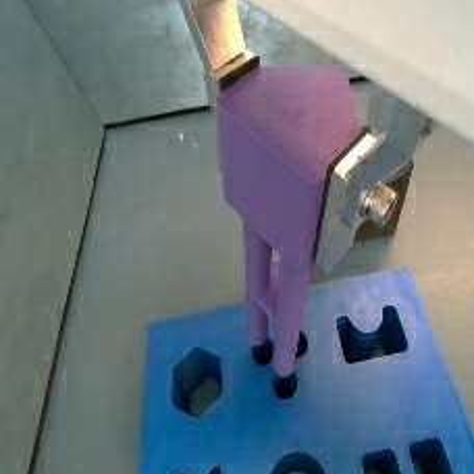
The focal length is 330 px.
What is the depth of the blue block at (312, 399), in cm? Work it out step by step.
Physical span ≈ 22.8 cm
Opposite edges: (146, 399), (458, 399)
Span in pixels = 458 − 146 = 312 px
Distance from the camera = focal length × physical span ÷ span in pixels = 330 × 22.8 ÷ 312 = 24.1 cm
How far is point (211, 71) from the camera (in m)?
0.13
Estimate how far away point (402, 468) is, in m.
0.21
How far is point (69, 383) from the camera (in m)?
0.31
